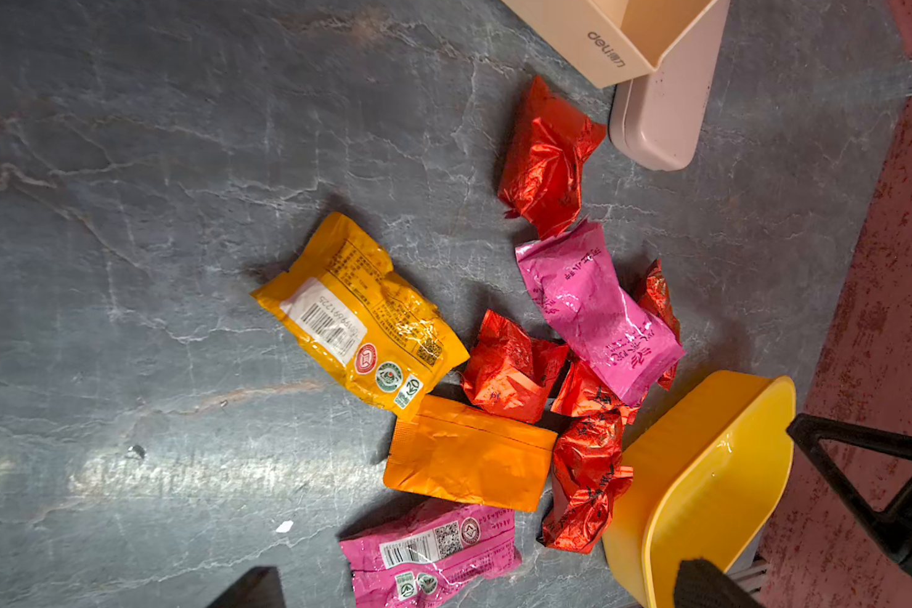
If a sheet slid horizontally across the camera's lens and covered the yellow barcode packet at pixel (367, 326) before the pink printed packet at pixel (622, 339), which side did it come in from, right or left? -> Left
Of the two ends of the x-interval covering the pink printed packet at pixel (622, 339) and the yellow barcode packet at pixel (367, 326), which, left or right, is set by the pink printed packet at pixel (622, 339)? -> Right
